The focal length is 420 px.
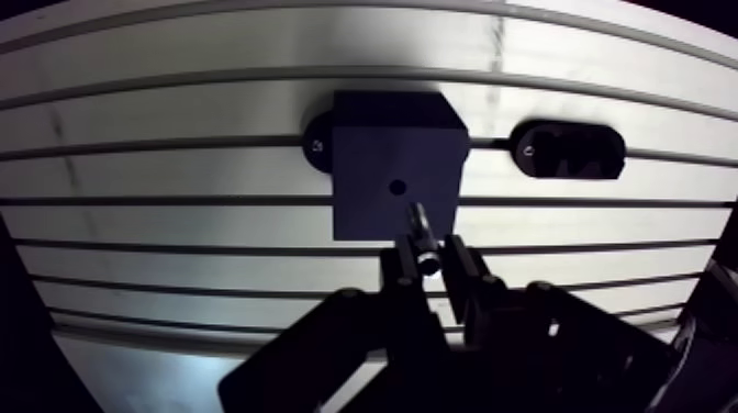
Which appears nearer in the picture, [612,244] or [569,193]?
[569,193]

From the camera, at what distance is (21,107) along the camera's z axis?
0.272 meters

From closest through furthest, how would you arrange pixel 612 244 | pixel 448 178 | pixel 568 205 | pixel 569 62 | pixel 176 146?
pixel 448 178 < pixel 569 62 < pixel 176 146 < pixel 568 205 < pixel 612 244

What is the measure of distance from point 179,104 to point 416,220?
19.4 cm

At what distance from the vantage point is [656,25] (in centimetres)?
24.2

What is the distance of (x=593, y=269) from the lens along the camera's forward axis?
0.368 metres

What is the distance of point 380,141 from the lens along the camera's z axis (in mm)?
225

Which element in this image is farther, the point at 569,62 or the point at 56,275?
the point at 56,275

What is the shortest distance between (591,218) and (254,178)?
0.292 metres

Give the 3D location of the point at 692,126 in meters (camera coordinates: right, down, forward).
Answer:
(0.308, -0.076, 0.285)

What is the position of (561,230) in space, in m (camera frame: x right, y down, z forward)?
(0.185, 0.017, 0.342)

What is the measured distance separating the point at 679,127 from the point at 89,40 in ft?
1.605

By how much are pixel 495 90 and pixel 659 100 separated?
0.161 metres

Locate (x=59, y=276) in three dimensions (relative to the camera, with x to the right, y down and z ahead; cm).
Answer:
(-31.7, 7.1, 37.1)

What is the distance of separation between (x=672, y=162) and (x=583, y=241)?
11.8 centimetres

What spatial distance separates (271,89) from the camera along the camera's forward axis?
10.94 inches

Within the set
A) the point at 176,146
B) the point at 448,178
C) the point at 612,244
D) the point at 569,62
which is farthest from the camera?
the point at 612,244

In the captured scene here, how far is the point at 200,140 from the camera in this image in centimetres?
30.4

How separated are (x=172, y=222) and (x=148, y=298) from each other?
10.7 centimetres

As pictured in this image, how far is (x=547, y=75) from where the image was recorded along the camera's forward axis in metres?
0.269

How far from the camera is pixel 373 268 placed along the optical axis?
36.2 centimetres

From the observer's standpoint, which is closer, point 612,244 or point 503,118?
point 503,118

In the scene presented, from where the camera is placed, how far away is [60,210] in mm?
328
